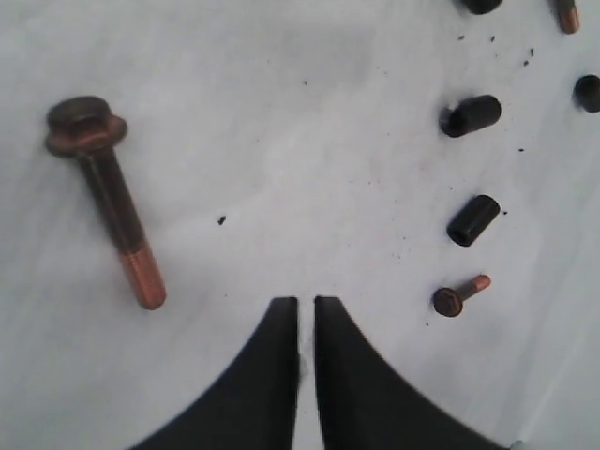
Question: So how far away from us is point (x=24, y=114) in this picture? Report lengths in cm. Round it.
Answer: 12

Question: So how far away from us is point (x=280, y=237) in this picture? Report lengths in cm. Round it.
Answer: 20

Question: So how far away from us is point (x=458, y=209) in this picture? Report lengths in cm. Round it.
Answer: 30

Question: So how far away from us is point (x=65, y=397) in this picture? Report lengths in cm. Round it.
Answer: 16

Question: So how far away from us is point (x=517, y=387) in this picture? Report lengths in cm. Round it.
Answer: 53

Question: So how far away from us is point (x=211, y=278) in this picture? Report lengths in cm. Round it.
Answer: 18

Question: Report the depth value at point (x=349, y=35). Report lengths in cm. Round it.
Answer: 19

